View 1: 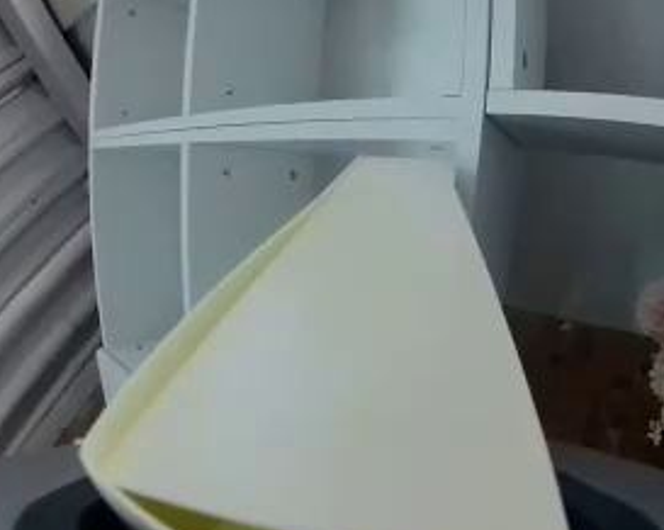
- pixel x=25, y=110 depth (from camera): 44 inches
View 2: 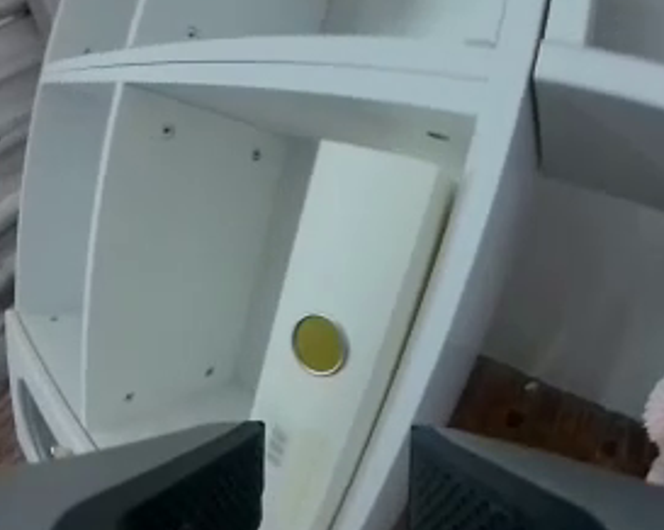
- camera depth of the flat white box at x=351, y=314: 6 inches
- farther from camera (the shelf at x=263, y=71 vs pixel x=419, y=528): The shelf at x=263, y=71
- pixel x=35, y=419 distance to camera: 19 inches
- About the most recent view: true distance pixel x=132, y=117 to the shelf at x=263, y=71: 7 inches
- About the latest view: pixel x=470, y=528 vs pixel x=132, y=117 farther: Pixel x=132, y=117
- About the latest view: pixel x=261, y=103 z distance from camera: 10 inches
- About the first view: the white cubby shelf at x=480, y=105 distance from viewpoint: 8 inches
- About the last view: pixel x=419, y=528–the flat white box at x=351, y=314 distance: 3 inches
